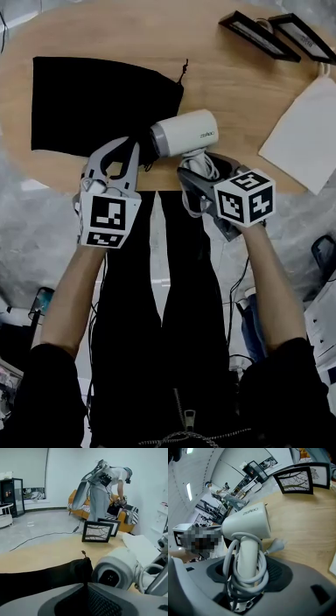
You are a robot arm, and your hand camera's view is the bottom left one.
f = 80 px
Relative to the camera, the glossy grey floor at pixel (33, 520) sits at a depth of 178 cm.
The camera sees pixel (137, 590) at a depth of 19 cm.
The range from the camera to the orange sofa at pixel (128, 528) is 135 cm.
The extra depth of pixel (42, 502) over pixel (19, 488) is 76 cm.
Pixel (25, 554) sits 27 cm from the camera.
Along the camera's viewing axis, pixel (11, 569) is 20 cm out.
